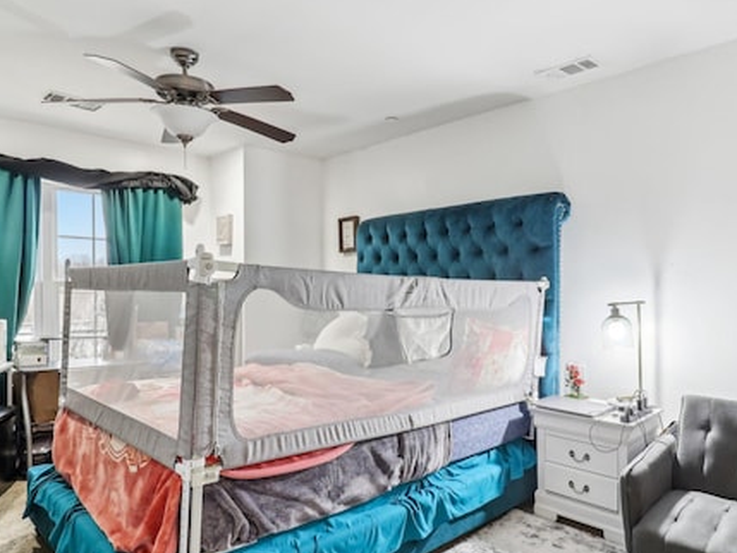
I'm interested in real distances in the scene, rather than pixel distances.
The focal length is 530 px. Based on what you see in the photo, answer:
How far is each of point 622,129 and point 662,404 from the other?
1.55 m

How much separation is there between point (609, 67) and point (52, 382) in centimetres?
411

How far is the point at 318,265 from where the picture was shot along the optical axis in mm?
4932

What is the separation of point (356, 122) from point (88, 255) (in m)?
2.39

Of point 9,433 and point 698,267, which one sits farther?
point 9,433

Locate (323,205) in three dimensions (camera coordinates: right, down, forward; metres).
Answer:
(-0.39, -0.64, 4.92)

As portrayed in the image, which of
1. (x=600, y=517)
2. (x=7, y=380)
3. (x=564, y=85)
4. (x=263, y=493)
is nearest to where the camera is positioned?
(x=263, y=493)

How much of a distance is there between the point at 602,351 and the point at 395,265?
1.65 metres

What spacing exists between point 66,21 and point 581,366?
3167mm

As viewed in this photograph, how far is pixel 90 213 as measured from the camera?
14.7 ft

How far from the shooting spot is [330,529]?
194cm

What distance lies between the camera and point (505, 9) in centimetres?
235

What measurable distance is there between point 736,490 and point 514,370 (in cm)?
115

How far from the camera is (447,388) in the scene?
2.52 meters

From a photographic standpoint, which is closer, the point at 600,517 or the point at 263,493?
the point at 263,493

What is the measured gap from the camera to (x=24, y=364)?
3792 mm

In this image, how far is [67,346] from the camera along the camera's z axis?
274 cm

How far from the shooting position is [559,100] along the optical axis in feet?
10.6

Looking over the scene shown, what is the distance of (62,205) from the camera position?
435 centimetres

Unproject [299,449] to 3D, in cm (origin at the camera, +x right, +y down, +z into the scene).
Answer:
(-24, 62, 191)

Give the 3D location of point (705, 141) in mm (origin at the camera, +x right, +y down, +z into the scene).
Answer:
(1727, -689, 2610)

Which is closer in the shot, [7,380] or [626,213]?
[626,213]

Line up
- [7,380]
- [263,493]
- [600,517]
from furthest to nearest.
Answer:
[7,380] > [600,517] > [263,493]
